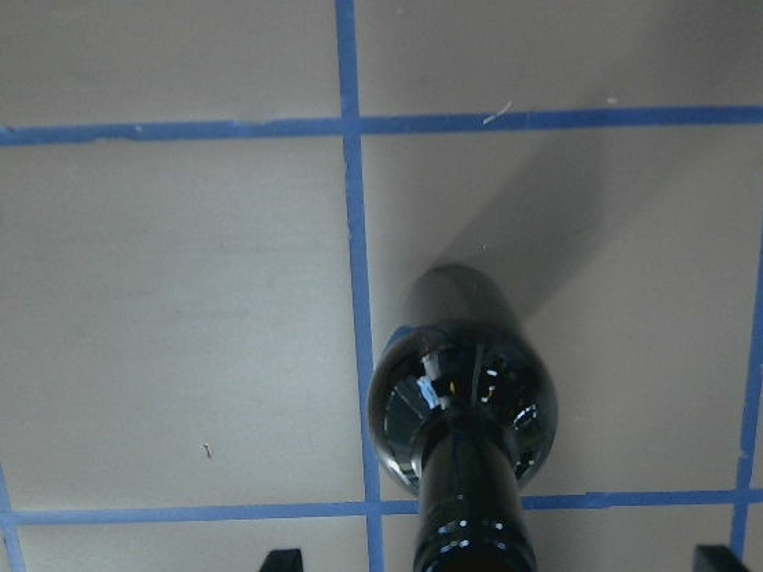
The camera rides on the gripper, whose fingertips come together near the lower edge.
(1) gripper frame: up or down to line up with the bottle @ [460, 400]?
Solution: Move up.
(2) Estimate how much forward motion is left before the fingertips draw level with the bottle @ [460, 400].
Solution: 6 cm along the approach axis.
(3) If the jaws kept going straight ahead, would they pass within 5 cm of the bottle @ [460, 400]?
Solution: yes
